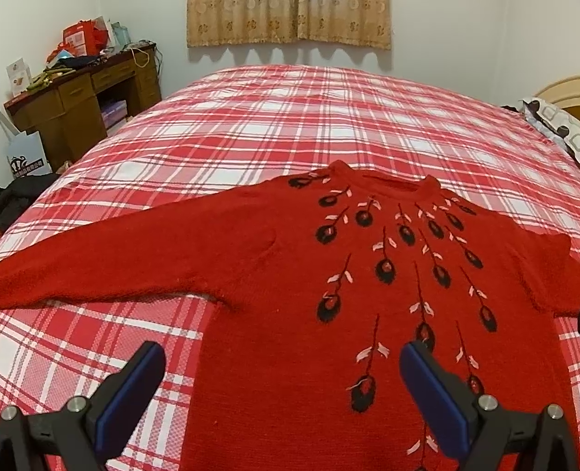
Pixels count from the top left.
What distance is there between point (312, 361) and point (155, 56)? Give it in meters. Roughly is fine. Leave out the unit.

2.55

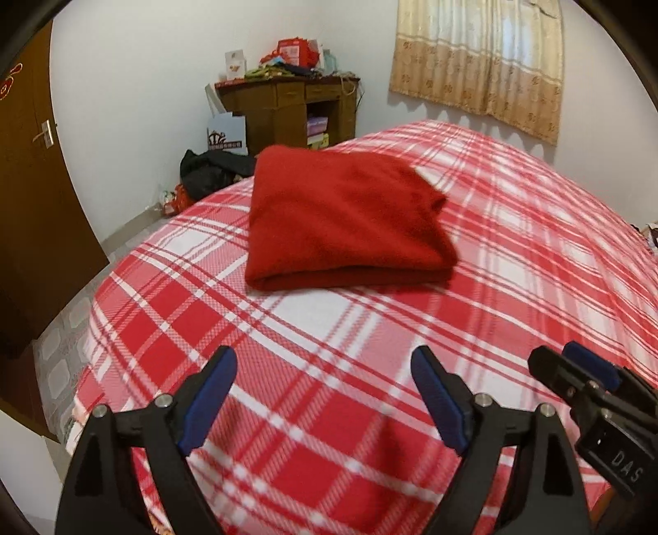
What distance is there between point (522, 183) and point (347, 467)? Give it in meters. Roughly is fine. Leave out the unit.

0.70

